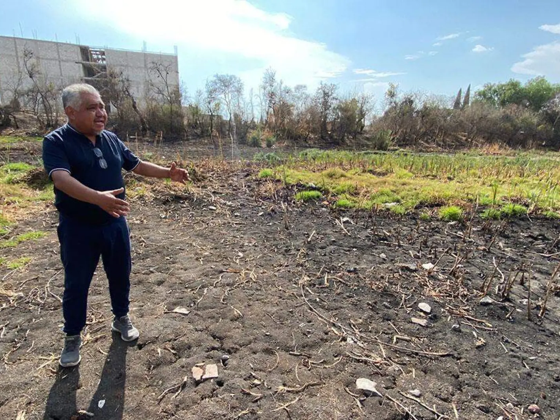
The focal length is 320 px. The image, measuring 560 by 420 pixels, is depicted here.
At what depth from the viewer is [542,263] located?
149 inches

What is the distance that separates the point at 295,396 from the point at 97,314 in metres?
1.77

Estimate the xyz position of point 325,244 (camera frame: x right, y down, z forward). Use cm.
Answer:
(58, 45, 418)

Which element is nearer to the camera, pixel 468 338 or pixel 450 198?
pixel 468 338

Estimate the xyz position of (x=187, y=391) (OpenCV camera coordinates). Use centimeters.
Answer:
(-55, 109, 193)

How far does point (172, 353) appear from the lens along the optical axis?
223 centimetres

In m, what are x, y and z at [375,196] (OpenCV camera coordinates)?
(1.79, -0.26, 6.10)

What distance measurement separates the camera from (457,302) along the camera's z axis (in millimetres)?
2936

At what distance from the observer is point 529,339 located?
2.47 m

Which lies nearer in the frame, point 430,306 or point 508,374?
point 508,374

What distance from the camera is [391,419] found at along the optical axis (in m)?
1.80

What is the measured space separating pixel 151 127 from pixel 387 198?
19318 mm

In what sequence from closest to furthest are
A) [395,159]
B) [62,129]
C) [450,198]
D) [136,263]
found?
1. [62,129]
2. [136,263]
3. [450,198]
4. [395,159]

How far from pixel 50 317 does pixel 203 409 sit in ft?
5.35

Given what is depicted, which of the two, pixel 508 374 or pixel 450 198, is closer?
pixel 508 374

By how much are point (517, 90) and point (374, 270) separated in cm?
4470

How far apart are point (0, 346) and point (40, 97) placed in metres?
26.6

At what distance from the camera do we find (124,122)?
71.1 feet

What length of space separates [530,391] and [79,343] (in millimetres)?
2865

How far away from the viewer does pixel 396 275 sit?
3.40m

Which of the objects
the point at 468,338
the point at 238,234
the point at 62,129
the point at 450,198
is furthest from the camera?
the point at 450,198

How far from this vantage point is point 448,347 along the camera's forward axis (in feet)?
7.77

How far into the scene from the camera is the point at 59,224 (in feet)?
6.57
